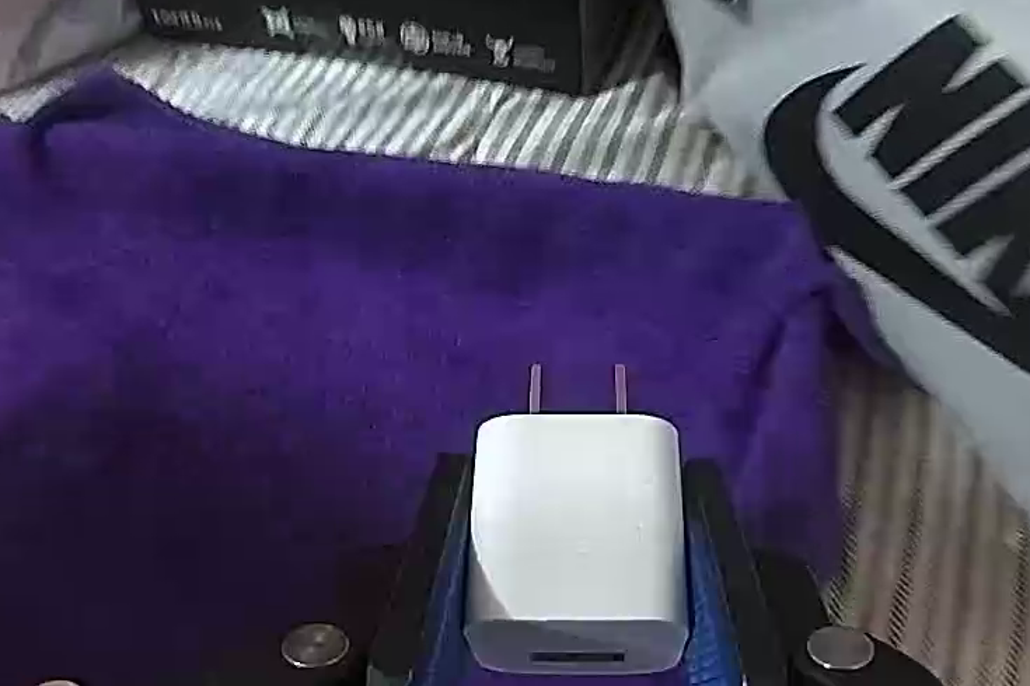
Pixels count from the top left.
Direction check: does moving the white charger @ (572, 496) to the purple towel @ (88, 413) mean going left or right in the image?
Answer: left
In this wrist-camera image, is the white charger @ (572, 496) closer to the camera than the purple towel @ (88, 413) or farther from it?
Answer: closer
Is the white charger @ (572, 496) skinnier than 2 inches?
Answer: yep
